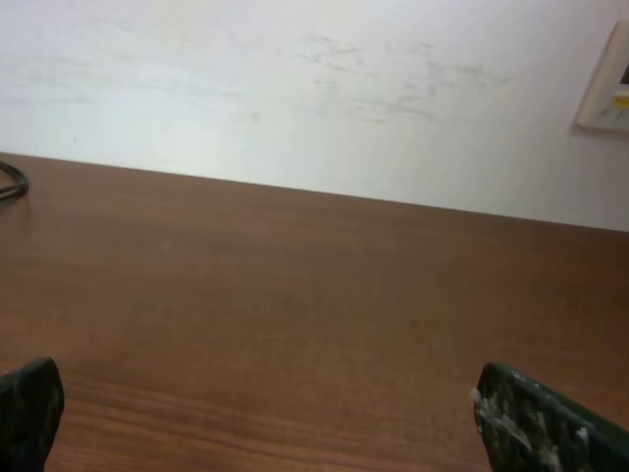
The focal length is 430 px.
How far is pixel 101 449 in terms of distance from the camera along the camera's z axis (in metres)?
0.246

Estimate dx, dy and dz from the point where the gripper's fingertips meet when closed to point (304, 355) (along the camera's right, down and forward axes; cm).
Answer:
(0.1, 6.1, 24.7)

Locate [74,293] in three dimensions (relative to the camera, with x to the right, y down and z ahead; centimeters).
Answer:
(-21.6, 5.1, 36.2)

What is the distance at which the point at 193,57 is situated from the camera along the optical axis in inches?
21.37

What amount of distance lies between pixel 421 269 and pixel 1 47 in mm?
620

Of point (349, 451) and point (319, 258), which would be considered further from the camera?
point (319, 258)

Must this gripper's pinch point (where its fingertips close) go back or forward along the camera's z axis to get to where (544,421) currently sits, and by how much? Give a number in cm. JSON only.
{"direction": "back", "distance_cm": 1.7}

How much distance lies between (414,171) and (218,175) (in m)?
0.282

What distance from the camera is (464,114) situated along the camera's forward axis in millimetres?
576

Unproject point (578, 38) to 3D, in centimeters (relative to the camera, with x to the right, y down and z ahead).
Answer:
(31.1, -23.4, 53.2)

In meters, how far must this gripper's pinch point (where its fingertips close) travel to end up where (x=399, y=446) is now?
0.226

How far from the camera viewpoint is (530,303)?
458 millimetres

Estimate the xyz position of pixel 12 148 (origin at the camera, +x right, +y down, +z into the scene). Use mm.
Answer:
(-461, -134, 603)

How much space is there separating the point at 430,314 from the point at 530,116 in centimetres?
32.5

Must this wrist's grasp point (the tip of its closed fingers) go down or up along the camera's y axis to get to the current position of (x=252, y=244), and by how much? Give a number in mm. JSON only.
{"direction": "up", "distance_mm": 25}

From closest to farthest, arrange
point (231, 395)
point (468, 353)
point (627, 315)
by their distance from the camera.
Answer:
1. point (231, 395)
2. point (468, 353)
3. point (627, 315)

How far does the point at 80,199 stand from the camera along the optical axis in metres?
0.511

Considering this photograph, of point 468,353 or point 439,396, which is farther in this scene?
point 468,353

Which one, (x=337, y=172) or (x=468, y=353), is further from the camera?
(x=337, y=172)

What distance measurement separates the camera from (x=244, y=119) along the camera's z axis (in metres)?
0.582

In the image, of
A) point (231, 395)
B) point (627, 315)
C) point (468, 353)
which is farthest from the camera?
point (627, 315)

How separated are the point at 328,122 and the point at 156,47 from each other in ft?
0.811

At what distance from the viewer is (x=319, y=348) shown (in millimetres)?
353

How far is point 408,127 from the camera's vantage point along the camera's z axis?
0.585 meters

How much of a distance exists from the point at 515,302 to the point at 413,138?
25.3cm

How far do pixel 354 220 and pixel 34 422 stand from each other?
0.501 meters

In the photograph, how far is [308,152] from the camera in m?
0.602
